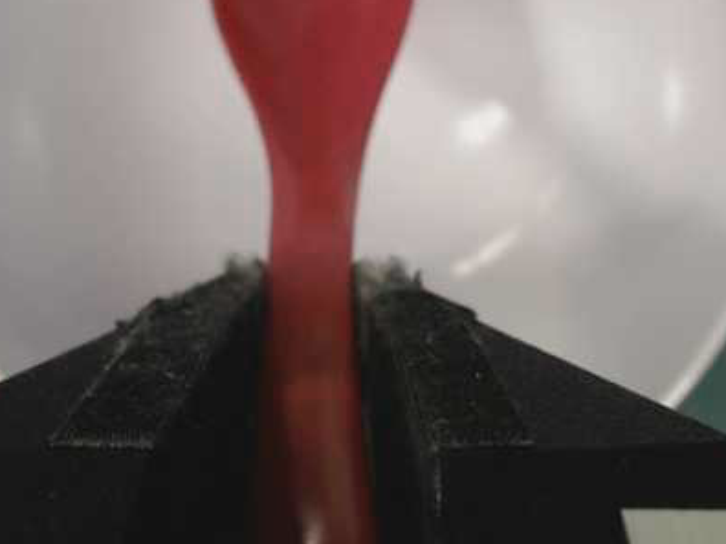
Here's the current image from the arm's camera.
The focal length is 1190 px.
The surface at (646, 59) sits 21.7 centimetres from the camera.
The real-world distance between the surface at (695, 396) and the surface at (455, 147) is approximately 7.7 centimetres.
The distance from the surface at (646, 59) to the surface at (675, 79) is 0.9 centimetres.
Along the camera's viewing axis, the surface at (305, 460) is 15.3 centimetres out.
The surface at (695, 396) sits 26.4 centimetres from the camera.
